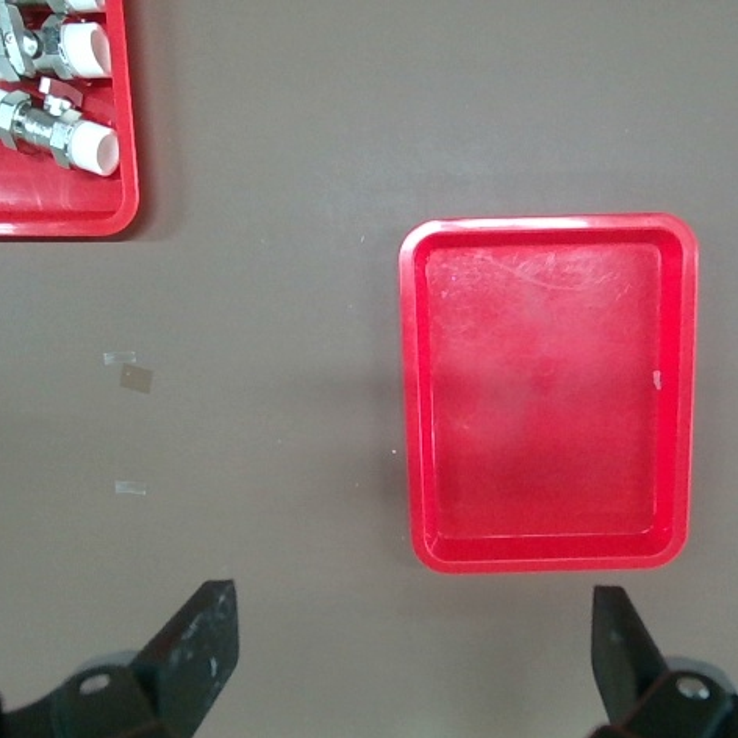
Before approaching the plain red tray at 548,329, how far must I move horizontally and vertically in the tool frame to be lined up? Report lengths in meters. You'd move 0.097 meters right and 0.058 meters up.
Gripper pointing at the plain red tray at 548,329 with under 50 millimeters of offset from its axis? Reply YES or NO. NO
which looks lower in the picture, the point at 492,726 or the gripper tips In the picture, the point at 492,726 appears lower than the gripper tips.
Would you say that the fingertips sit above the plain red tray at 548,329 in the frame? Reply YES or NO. NO.
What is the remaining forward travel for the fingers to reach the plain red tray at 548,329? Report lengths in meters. Close to 0.414 meters.
